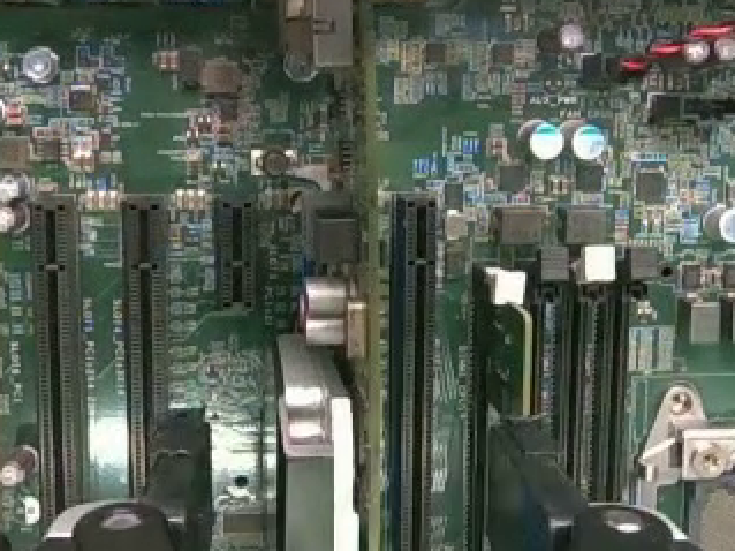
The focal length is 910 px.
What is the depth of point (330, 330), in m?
0.156
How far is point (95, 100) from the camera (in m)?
0.205
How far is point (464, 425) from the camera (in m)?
0.217
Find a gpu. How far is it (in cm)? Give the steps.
Location: (319, 512)
Edge pixels: (282, 509), (353, 509)
Size in the image = 353 - 282 = 71 px
Physical size ≈ 1.1 cm
Depth = focal length · physical size / size in the image = 910 · 1.1 / 71 = 14.1 cm
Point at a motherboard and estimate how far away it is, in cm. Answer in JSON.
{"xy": [713, 132], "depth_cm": 21.5}
